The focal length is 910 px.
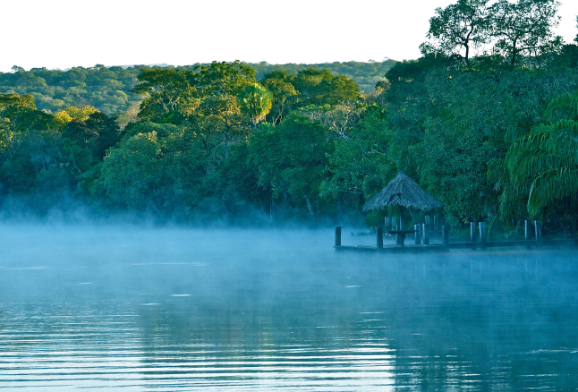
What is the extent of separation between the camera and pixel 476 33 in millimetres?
40716

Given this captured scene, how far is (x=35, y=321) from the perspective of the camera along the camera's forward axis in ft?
47.5

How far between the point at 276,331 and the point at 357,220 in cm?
4155

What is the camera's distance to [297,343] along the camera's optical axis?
38.3 ft

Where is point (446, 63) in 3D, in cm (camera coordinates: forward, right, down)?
(4225, 729, -613)

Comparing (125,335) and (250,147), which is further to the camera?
(250,147)

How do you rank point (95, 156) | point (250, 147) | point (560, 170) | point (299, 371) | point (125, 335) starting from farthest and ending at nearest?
point (95, 156) → point (250, 147) → point (560, 170) → point (125, 335) → point (299, 371)

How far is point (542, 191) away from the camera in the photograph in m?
27.6

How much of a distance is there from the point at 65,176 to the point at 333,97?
21206 millimetres

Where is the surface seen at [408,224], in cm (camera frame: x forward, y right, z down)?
(4227, 554, 131)

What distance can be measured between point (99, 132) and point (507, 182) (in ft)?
156

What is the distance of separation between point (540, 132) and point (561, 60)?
47.8ft

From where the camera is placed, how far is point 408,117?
1571 inches

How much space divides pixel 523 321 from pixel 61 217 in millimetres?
59203

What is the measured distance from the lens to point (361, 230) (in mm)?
50840

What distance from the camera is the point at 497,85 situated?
109 feet

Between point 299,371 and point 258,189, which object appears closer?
point 299,371

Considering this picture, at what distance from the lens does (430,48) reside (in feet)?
137

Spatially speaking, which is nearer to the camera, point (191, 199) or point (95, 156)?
point (191, 199)

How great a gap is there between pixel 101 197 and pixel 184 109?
28.3ft

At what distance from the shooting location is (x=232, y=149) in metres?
58.5

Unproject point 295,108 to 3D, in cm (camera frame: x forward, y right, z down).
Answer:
(7091, 52, -677)

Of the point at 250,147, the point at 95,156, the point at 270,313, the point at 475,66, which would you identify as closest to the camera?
the point at 270,313
